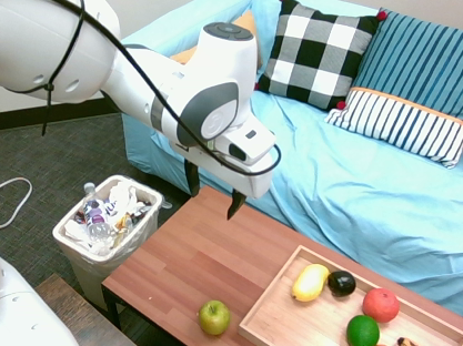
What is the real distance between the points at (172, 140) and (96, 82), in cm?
41.4
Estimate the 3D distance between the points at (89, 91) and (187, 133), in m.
0.200
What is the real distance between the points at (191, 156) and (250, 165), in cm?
13.9
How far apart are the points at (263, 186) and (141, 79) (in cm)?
26.2
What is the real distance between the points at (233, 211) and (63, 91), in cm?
47.6
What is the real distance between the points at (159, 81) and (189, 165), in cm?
25.9
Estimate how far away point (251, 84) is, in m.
0.617
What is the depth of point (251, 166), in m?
0.667
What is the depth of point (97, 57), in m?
0.358
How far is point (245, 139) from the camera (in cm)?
65.7
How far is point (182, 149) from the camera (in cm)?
78.0
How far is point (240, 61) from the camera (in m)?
0.575
